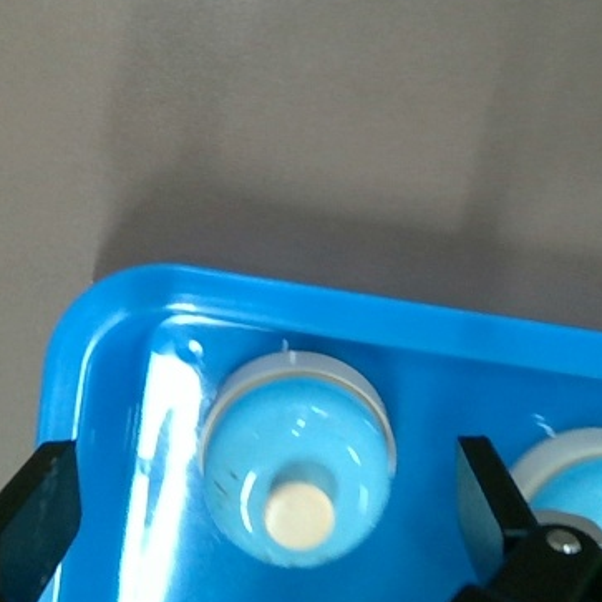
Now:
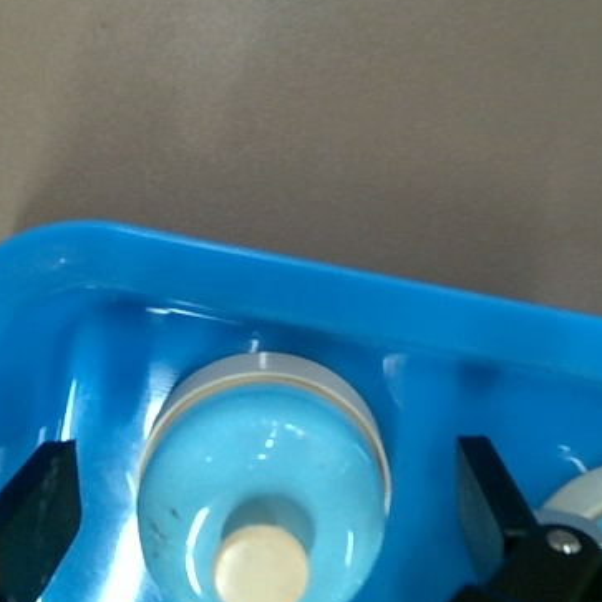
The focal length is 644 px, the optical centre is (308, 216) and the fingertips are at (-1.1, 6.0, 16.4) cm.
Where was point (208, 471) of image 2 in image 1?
[256, 444]
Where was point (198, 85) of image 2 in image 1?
[233, 142]
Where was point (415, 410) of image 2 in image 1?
[415, 394]
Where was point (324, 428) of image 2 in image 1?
[342, 410]
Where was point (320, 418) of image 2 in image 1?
[339, 403]
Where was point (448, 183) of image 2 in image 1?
[436, 216]
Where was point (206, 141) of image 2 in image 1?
[242, 187]
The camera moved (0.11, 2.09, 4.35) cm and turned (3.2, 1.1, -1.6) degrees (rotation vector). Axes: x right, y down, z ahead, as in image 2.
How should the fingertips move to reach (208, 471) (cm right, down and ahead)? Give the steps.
In image 1: (256, 444)
Lens distortion: small
With the camera's turn undone = (256, 444) rotated by (-3.2, -1.1, 1.6) degrees = (235, 484)
Parallax in x = 235 − 208 = 27 px
Pixels from centre = 235 − 308 = -73 px
Depth = (focal length × move right − pixels from centre × move ahead) / parallax = (644 × 0.11 − (-73) × 4.35) / 27 = (70.84 − (-317.55)) / 27 = 388.39 / 27 = 14.4 cm
Right of the camera = (x − centre x) × depth / focal length = (208 − 308) × 14.4 / 644 = -2.2 cm
Down from the camera = (y − centre y) × depth / focal length = (471 − 216) × 14.4 / 644 = 5.7 cm
Offset = (right, down, depth) − fingertips = (-2.2, 5.7, 14.4) − (-1.1, 6.0, 16.4) = (-1.1, -0.3, -2.0) cm
Would closing now pinch that exact spot? yes
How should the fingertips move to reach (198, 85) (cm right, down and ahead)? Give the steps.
In image 1: (233, 142)
Lens distortion: small
With the camera's turn undone = (233, 142) rotated by (-3.2, -1.1, 1.6) degrees = (222, 176)
Parallax in y = 176 − 85 = 91 px
Pixels from centre = 176 − 216 = -40 px
Depth = (focal length × move down − pixels from centre × move ahead) / parallax = (644 × 2.09 − (-40) × 4.35) / 91 = (1345.96 − (-174)) / 91 = 1519.96 / 91 = 16.7 cm
Right of the camera = (x − centre x) × depth / focal length = (198 − 308) × 16.7 / 644 = -2.9 cm
Down from the camera = (y − centre y) × depth / focal length = (85 − 216) × 16.7 / 644 = -3.4 cm
Offset = (right, down, depth) − fingertips = (-2.9, -3.4, 16.7) − (-1.1, 6.0, 16.4) = (-1.8, -9.4, 0.3) cm
Would closing now pinch that exact spot? no
